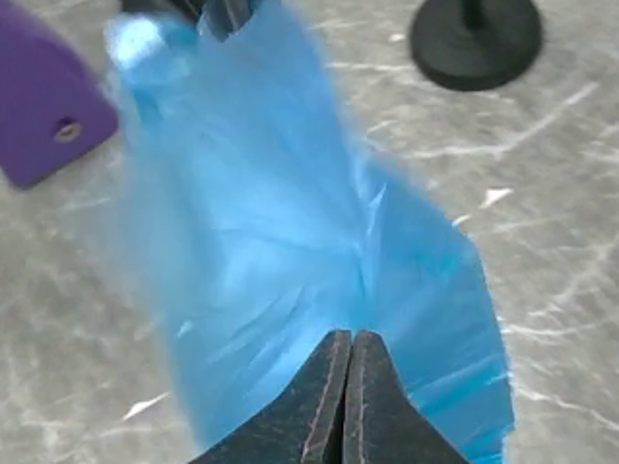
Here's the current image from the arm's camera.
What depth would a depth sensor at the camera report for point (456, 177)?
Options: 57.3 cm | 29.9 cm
57.3 cm
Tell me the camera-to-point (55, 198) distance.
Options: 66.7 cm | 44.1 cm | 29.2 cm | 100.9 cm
66.7 cm
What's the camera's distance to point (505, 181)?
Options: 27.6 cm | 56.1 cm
56.1 cm
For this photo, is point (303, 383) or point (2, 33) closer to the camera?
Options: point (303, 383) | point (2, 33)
point (303, 383)
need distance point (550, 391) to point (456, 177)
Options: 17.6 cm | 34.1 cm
17.6 cm
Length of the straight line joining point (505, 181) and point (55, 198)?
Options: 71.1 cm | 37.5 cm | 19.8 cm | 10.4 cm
37.5 cm
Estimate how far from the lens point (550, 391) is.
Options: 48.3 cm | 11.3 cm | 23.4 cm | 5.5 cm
48.3 cm
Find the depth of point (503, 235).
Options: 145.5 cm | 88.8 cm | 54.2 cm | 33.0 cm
54.2 cm
